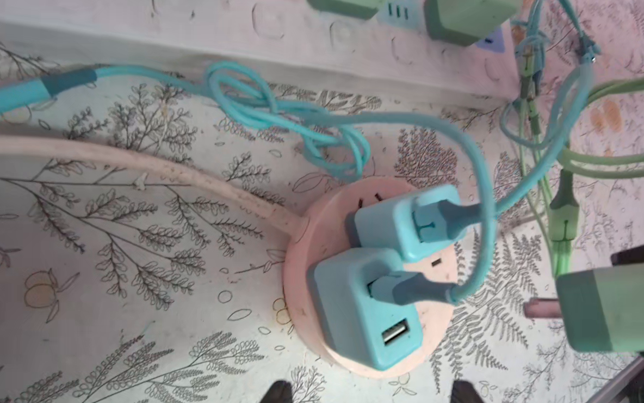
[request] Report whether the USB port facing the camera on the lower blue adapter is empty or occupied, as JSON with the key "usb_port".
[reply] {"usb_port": "empty"}
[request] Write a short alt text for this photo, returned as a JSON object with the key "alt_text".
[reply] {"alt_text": "Chargers and tangled cables on a surface with a botanical print, seen from a gripper camera."}
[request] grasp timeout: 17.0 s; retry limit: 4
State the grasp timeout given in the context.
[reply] 17.0 s
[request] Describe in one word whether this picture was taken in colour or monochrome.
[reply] Colour
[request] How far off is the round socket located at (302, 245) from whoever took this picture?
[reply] The depth is 18.7 cm.
